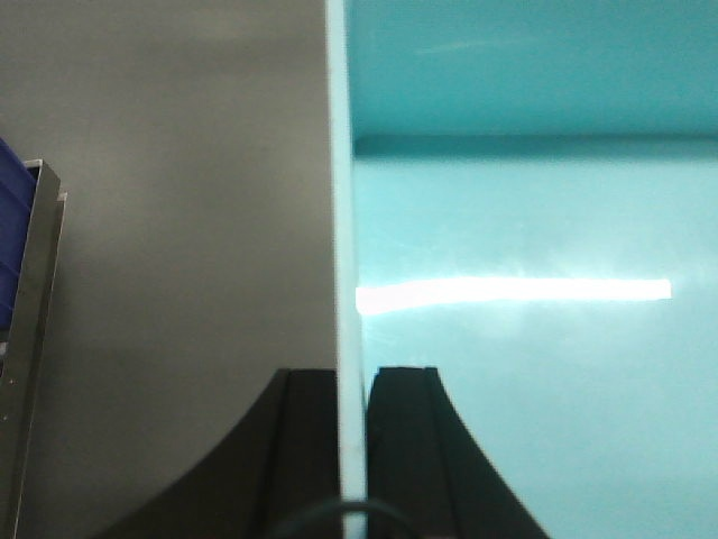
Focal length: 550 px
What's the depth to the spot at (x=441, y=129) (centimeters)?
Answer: ~28.9 centimeters
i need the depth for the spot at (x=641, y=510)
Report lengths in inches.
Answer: ~7.5 inches
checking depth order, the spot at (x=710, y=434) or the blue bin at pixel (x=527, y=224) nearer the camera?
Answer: the spot at (x=710, y=434)
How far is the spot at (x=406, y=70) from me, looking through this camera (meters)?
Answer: ~0.202 meters
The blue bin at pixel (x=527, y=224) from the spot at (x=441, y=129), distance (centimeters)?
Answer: ~7.4 centimeters
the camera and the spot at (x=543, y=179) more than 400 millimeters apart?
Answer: nope
